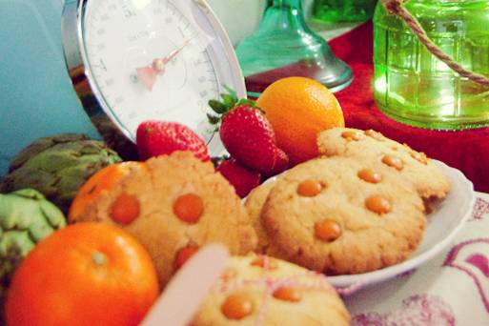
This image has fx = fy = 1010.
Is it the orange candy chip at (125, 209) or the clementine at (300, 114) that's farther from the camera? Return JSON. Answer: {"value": "clementine"}
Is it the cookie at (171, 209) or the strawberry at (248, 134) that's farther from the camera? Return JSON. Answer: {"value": "strawberry"}
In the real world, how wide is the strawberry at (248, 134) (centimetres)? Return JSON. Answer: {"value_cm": 3}
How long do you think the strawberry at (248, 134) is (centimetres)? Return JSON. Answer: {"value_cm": 6}
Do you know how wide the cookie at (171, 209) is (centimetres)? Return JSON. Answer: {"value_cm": 10}
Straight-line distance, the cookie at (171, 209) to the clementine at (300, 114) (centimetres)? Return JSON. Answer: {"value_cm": 19}
